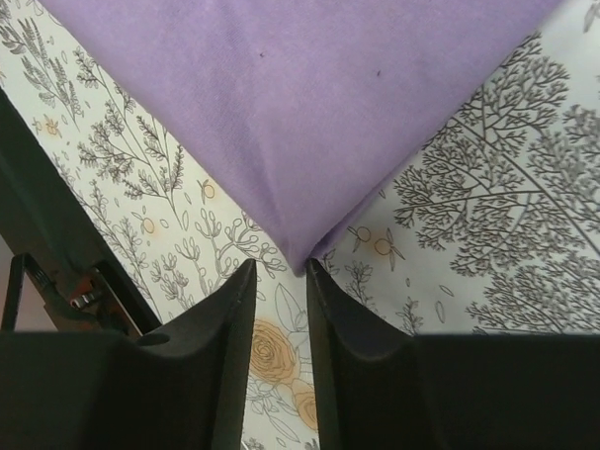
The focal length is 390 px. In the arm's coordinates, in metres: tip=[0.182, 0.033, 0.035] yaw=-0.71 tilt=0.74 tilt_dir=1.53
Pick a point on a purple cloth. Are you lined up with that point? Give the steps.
Purple cloth: at (300, 84)
Spot straight below the gripper: (297, 254)
Error right in the image ~ 0.000 m
Error up in the image ~ 0.066 m
Image right, in the arm's axes = (cos(yaw), sin(yaw)) = (cos(-0.71), sin(-0.71)) = (0.758, -0.652)
Image up, in the arm's axes = (-sin(yaw), cos(yaw)) = (0.652, 0.758)
Move = error right * image right + error up * image up = 0.000 * (0.758, -0.652) + 0.066 * (0.652, 0.758) = (0.043, 0.050) m
New position = tip + move = (0.182, 0.033) + (0.043, 0.050) = (0.225, 0.083) m
Length of the move = sqrt(0.043**2 + 0.050**2) = 0.066 m
Lined up (within 0.02 m)? 0.066 >= 0.02, so no
